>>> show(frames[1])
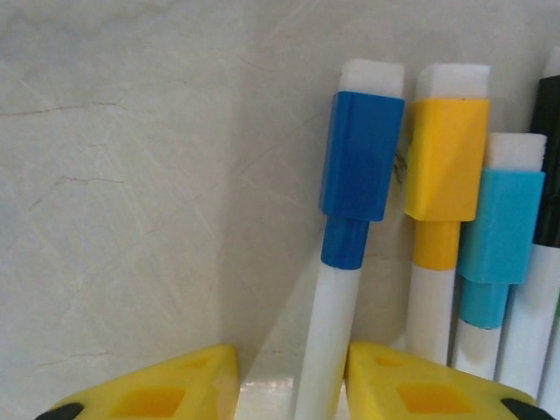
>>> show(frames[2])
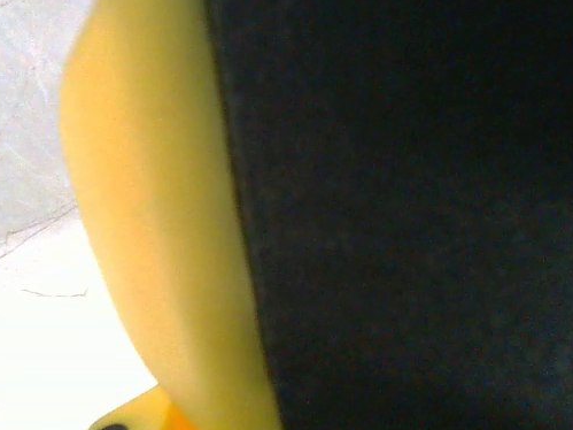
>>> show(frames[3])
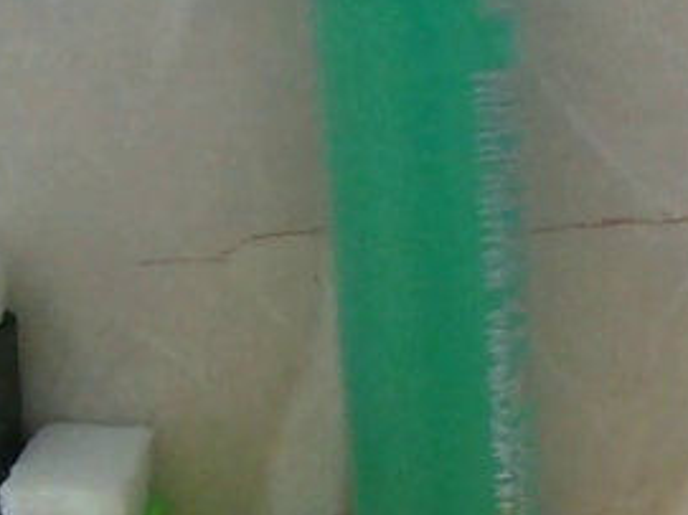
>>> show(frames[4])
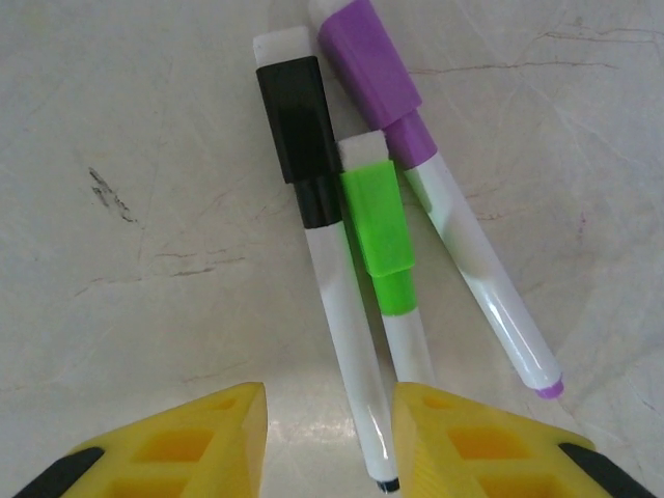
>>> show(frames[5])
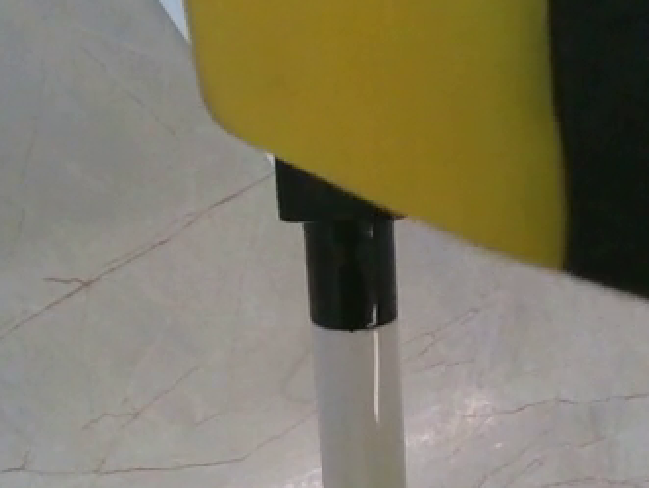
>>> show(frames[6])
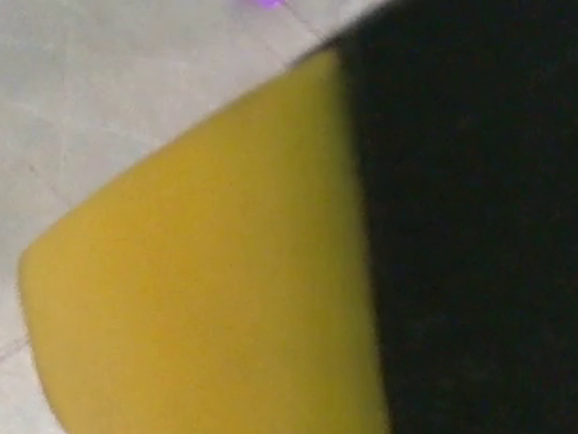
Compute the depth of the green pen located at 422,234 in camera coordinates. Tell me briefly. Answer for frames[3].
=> Maybe 7.1 centimeters.
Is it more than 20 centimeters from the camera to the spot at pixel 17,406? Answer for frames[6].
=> nope
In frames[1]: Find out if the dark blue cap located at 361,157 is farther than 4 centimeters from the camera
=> yep
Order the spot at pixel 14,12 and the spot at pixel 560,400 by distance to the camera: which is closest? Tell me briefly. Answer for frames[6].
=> The spot at pixel 560,400, it seems.
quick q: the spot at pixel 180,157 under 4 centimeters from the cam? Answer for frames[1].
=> nope
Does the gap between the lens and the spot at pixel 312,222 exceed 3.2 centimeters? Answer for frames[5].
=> yep
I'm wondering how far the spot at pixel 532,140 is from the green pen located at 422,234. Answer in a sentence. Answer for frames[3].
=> I'd say 1.8 centimeters.
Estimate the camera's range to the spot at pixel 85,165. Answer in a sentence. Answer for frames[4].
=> The depth is 9.0 centimeters.
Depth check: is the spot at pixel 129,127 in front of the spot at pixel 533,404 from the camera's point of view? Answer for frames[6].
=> nope
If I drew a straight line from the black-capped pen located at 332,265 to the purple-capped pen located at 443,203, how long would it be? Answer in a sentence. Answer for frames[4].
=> I'd say 2.9 centimeters.
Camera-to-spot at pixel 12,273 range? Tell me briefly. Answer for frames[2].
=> 12.6 centimeters.
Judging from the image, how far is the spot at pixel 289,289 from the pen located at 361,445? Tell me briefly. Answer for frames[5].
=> About 9.1 centimeters, straight-line.
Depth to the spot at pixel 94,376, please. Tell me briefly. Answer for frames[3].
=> Maybe 9.0 centimeters.
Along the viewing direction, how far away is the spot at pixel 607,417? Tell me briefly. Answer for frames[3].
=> Depth: 9.0 centimeters.
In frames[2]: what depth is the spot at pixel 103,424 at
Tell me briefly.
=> Approximately 6.3 centimeters.
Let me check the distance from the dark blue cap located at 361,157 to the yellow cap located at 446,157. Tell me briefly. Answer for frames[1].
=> About 1.8 centimeters apart.
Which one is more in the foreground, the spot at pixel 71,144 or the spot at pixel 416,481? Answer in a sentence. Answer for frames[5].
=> The spot at pixel 71,144 sits closer.
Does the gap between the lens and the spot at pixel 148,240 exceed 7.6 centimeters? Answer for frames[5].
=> yep
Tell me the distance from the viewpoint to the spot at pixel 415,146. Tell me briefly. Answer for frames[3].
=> About 6.9 centimeters from the camera.
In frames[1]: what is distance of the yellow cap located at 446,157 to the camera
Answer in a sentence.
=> Its depth is about 7.4 centimeters.
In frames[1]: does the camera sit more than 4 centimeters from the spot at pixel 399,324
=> yep
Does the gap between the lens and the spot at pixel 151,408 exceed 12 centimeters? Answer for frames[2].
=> nope
